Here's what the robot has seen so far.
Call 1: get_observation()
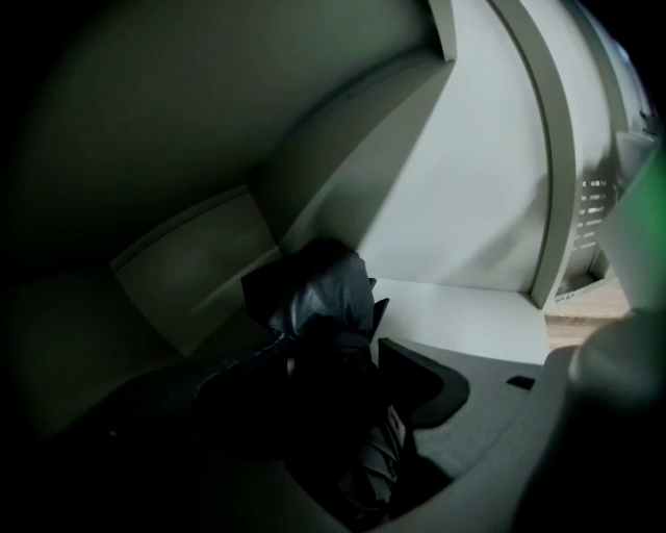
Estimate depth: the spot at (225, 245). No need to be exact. It's about 26 cm away.
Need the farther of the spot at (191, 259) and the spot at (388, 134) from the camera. The more distant is the spot at (191, 259).
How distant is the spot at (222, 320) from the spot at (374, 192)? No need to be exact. Somewhere around 33 cm.
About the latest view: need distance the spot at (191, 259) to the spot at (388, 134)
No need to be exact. ~33 cm
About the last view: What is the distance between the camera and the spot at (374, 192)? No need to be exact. Its depth is about 14 cm.
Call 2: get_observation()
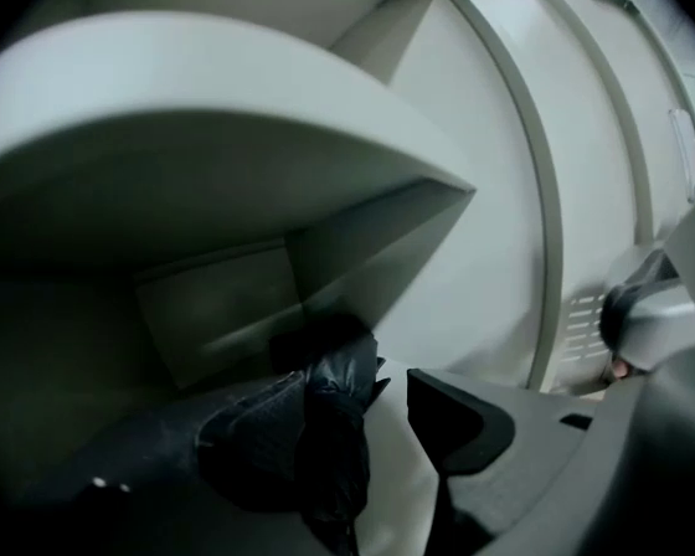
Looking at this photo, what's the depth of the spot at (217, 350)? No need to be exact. Maybe 29 cm.
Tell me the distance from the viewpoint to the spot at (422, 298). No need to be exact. 19 cm from the camera.
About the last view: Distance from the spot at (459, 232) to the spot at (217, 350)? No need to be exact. It's about 40 cm.
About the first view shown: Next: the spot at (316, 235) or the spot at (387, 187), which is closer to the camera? the spot at (387, 187)
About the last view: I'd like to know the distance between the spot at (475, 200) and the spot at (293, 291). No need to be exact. I'd say 36 cm.
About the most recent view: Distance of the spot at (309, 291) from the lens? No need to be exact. The spot at (309, 291) sits about 35 cm away.
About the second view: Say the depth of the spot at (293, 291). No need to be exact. About 40 cm.
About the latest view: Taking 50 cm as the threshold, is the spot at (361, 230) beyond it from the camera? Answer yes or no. No
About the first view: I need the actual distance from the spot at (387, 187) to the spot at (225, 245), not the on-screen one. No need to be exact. Best guess: 29 cm.
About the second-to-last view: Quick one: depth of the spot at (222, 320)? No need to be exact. Approximately 26 cm.
